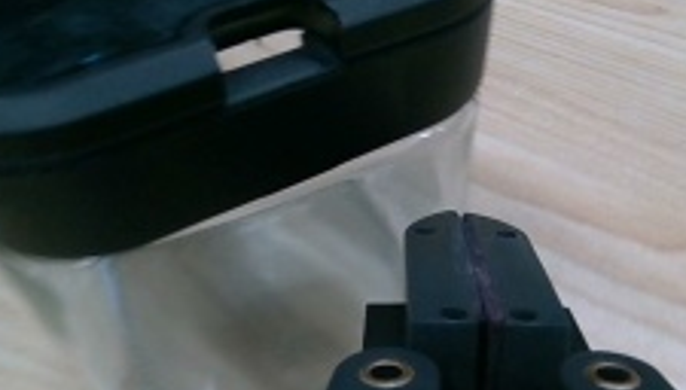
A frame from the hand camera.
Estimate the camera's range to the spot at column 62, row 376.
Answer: The spot at column 62, row 376 sits about 14.2 cm away.
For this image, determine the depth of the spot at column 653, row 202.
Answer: 16.6 cm from the camera.
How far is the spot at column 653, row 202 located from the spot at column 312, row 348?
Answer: My estimate is 9.6 cm.
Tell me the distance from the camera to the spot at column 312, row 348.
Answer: Around 14.2 cm.
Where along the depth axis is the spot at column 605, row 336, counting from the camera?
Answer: I'd say 13.9 cm.
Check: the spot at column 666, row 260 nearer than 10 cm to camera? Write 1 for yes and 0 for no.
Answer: 0
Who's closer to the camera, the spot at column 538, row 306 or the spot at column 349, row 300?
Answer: That's the spot at column 538, row 306.
